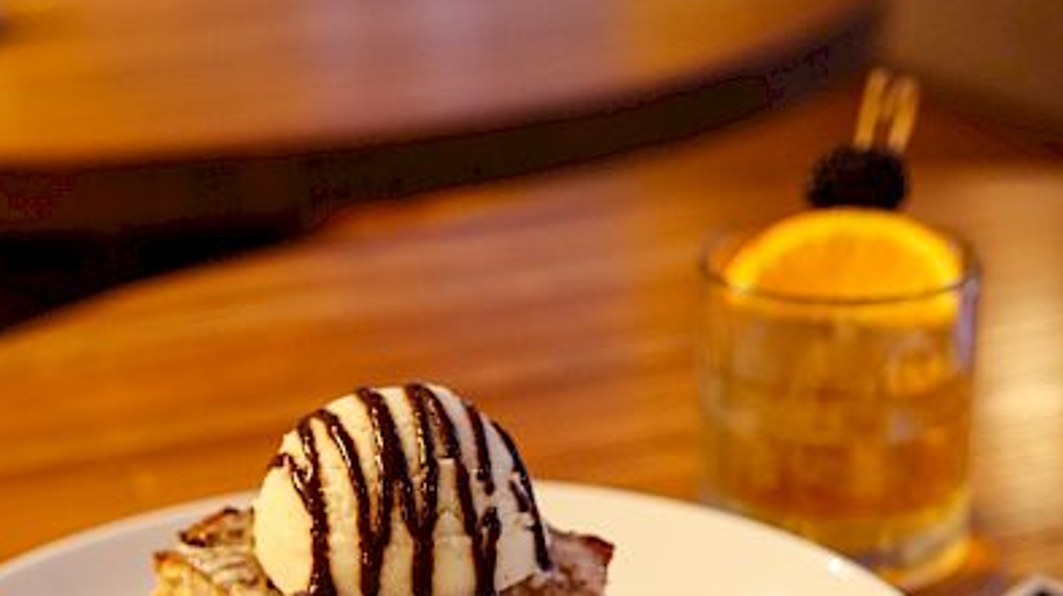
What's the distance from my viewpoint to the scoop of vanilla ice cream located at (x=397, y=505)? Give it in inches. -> ~27.1 inches
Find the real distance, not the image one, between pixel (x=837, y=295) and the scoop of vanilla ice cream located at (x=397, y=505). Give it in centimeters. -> ~19.0 centimeters
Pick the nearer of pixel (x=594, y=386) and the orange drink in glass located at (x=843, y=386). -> the orange drink in glass located at (x=843, y=386)
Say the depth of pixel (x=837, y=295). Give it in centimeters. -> ~82.7 centimeters
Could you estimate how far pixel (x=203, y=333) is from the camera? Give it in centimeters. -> ~101.4 centimeters
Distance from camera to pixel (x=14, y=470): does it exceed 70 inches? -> no
